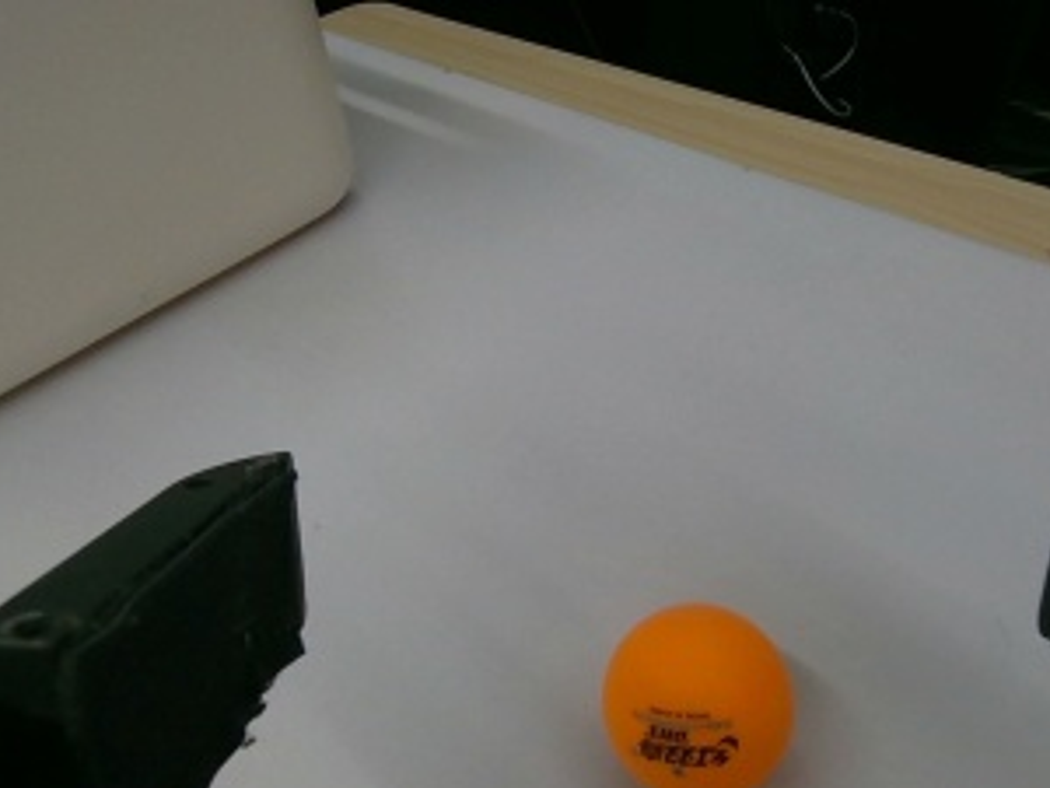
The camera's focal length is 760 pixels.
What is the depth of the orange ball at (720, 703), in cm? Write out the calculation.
Real size ≈ 3.8 cm
Edge pixels: (603, 703), (792, 703)
Apparent size = 792 - 603 = 189 px
Depth = focal length × real size / apparent size = 760 × 3.8 / 189 = 15.3 cm
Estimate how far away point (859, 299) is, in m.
0.278
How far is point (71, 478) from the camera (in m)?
0.242
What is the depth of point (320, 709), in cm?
18.5
